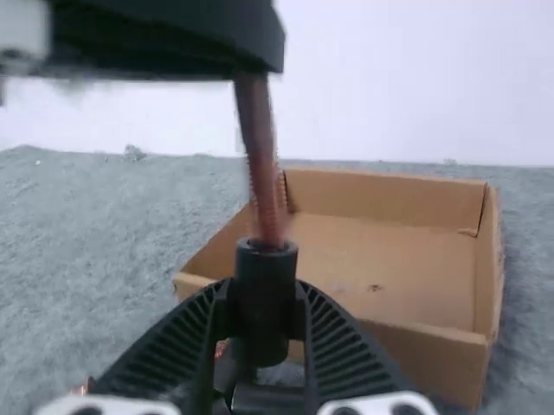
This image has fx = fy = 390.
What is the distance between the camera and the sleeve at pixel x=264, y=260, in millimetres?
About 107 mm.
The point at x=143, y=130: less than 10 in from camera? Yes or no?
No.
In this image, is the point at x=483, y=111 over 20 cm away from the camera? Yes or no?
Yes.
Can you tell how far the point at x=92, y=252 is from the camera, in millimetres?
About 318 mm.
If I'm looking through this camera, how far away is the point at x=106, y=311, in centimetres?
About 24.9 cm.
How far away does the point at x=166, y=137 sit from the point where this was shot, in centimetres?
About 50.4 cm.
